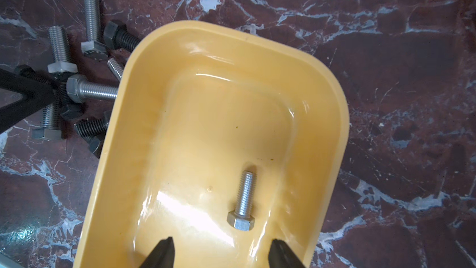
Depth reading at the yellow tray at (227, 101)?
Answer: 7.7 inches
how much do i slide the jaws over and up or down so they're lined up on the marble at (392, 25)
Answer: Right 6.7 inches and up 3.8 inches
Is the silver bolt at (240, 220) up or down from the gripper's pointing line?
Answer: Down
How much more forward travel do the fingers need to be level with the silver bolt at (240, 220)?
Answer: 2.5 inches
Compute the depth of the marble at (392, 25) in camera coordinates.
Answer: 7.5 inches
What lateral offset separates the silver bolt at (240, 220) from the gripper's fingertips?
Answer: Right 0.7 inches
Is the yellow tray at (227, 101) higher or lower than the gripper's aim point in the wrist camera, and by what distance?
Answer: Up 1.3 inches
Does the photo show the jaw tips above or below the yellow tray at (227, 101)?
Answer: Below
